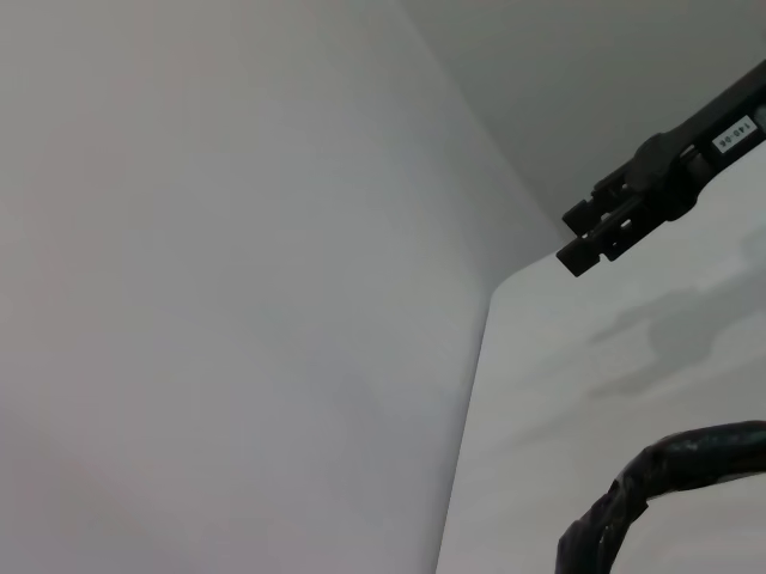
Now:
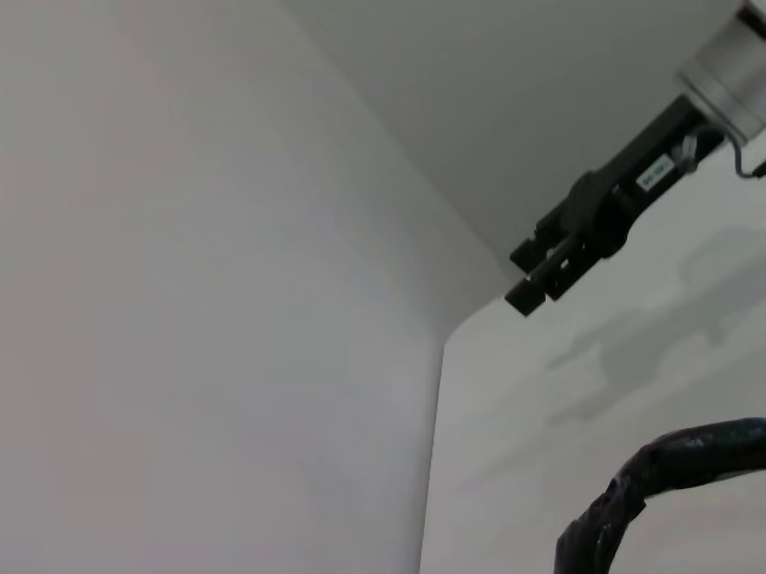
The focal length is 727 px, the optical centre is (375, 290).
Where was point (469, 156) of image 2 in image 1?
[534, 115]
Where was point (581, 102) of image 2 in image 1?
[657, 68]
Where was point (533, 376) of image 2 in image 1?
[576, 340]
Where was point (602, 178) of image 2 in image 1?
[674, 139]
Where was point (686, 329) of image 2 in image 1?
[742, 306]
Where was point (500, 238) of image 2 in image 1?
[556, 204]
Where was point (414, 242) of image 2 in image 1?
[468, 198]
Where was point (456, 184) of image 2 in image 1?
[517, 144]
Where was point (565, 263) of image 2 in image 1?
[626, 223]
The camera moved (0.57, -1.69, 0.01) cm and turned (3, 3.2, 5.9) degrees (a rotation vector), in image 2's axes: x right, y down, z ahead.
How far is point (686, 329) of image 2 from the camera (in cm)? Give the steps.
Match in image 1: (742, 306)
Lens distortion: small
Without the rotation = (742, 306) rotated by (-3, -3.2, -5.9) degrees = (694, 308)
Parallax in y = 308 - 329 = -21 px
Pixels from centre = 308 - 290 = 18 px
Depth = (focal length * move down - pixels from centre * move ahead) / parallax = (727 * (-1.69) - 18 * 0.01) / (-21) = (-1228.63 - 0.18) / (-21) = -1228.81 / (-21) = 58.5 cm
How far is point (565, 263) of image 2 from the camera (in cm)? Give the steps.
Match in image 1: (626, 223)
Lens distortion: small
Without the rotation = (626, 223) rotated by (-3, -3.2, -5.9) degrees = (574, 239)
Parallax in y = 239 - 263 = -24 px
Pixels from centre = 239 - 290 = -51 px
Depth = (focal length * move down - pixels from centre * move ahead) / parallax = (727 * (-1.69) - (-51) * 0.01) / (-24) = (-1228.63 - (-0.51)) / (-24) = -1228.12 / (-24) = 51.2 cm
